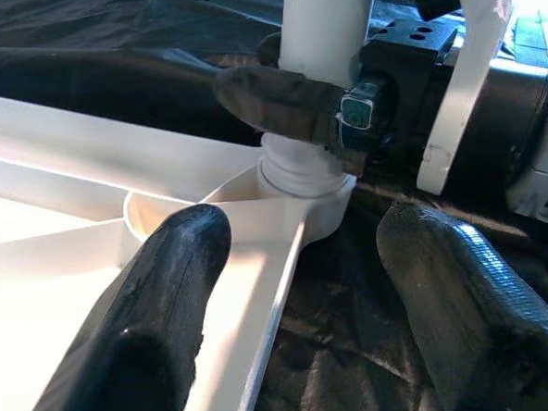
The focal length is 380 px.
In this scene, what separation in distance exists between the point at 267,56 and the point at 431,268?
12.4 centimetres

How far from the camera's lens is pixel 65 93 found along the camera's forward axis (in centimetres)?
25.2

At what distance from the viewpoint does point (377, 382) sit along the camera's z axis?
14.1 cm

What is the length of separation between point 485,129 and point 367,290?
0.276ft

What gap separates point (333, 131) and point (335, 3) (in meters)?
0.044

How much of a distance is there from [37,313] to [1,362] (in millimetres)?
22

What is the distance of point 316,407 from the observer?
0.438 ft

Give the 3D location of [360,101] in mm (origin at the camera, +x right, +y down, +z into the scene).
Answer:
(29, -34, 124)

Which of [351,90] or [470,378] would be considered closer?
[470,378]

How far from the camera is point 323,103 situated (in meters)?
0.134

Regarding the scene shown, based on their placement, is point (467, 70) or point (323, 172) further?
point (323, 172)

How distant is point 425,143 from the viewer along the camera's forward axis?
0.133m

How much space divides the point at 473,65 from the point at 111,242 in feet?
0.524

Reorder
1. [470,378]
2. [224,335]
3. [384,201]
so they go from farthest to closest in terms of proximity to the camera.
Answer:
1. [384,201]
2. [224,335]
3. [470,378]

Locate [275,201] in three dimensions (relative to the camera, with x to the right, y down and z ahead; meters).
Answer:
(0.001, -0.002, 0.177)

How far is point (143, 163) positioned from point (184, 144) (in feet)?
0.103

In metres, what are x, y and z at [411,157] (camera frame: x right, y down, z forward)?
(0.051, -0.018, 0.140)

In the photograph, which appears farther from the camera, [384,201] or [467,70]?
[384,201]

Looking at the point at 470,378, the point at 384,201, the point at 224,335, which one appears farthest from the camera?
the point at 384,201

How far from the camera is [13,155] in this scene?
0.774 ft

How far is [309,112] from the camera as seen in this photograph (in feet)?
0.448

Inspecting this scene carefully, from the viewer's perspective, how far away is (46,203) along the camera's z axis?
208 millimetres

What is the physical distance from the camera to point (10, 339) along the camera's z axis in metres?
0.154
